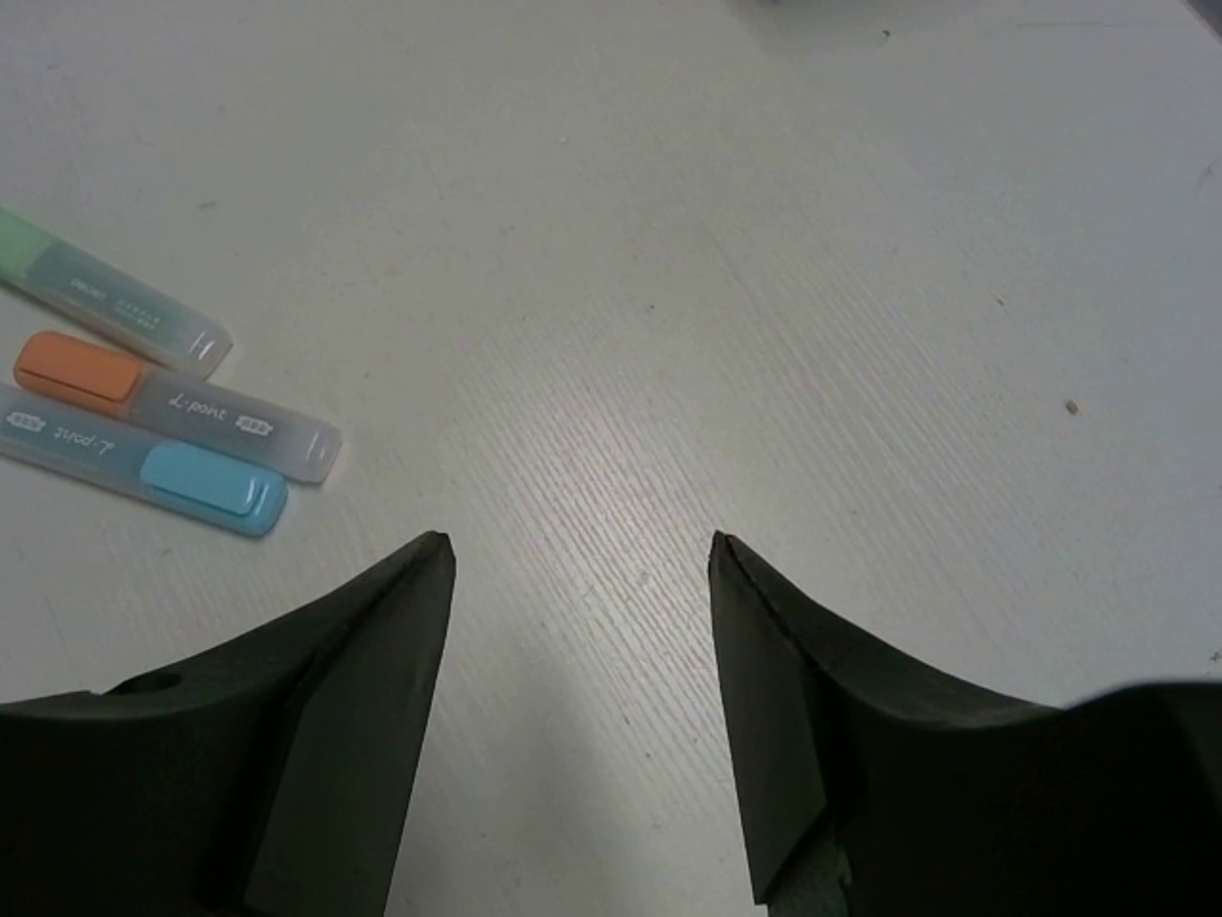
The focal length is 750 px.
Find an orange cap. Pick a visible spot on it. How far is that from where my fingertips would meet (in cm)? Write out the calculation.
Where the fingertips would meet: pixel (579, 553), depth ~ 14.9 cm
Orange cap: pixel (62, 367), depth ~ 26.5 cm
Ahead = object depth - fingertip depth = 26.5 - 14.9 = 11.6 cm
Right of the fingertips ~ -19.0 cm
Down from the fingertips ~ -5.3 cm
Total distance = sqrt(ahead**2 + right**2 + down**2) = sqrt(11.6**2 + (-19.0)**2 + (-5.3)**2) = 22.9 cm
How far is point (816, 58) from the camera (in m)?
0.362
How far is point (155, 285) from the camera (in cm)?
29.4
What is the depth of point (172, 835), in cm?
5.9
